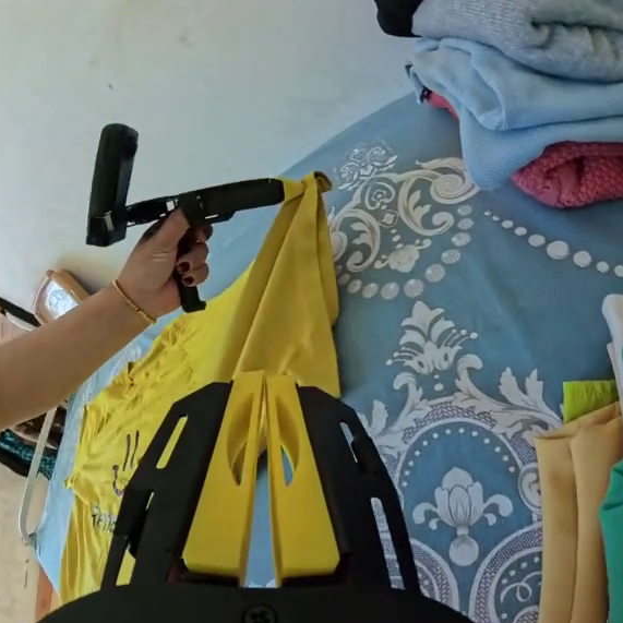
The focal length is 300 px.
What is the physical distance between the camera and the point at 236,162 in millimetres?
630

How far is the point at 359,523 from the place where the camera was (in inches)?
2.34

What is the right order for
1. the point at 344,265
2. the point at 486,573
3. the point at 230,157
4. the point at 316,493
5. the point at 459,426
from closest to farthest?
1. the point at 316,493
2. the point at 486,573
3. the point at 459,426
4. the point at 344,265
5. the point at 230,157

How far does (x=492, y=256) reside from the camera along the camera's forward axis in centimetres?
23.7

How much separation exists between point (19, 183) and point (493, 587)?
114.6 centimetres

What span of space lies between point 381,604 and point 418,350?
207mm

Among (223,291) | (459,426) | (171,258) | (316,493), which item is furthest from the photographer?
(223,291)

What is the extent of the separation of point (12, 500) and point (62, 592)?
275.7cm

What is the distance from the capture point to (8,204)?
614mm

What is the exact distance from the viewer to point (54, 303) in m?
0.884

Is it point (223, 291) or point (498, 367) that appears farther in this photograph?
point (223, 291)

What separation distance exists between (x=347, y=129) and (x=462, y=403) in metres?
0.559

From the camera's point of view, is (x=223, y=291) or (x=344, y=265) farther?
(x=223, y=291)

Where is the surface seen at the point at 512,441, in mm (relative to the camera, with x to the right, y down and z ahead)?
(124, 69, 153)

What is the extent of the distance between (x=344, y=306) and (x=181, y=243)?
0.172 metres

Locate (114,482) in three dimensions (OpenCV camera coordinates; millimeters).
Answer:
(-354, 296, 412)

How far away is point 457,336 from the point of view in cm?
21.9

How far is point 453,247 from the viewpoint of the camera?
0.879 ft

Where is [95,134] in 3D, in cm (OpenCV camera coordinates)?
(-45.4, -43.4, 53.5)

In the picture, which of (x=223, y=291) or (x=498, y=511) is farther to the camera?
(x=223, y=291)

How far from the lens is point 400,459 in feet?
0.620

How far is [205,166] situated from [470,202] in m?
0.560

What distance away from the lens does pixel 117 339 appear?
0.939 feet
